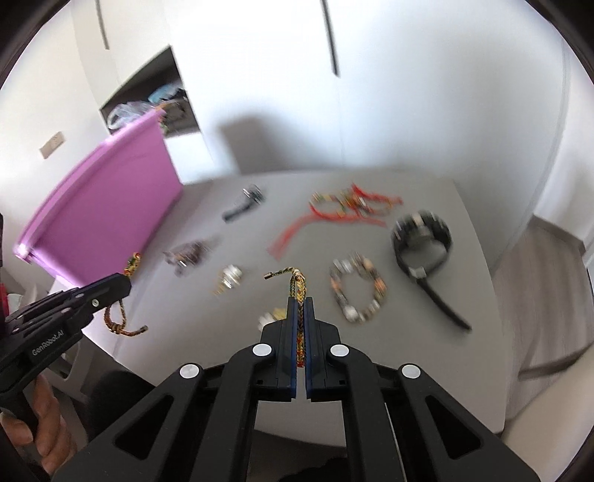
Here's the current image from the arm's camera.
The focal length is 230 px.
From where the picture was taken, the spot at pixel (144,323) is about 23.9 cm away.
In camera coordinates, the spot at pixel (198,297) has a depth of 25.3 cm.
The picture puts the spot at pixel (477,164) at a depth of 35.1 cm.
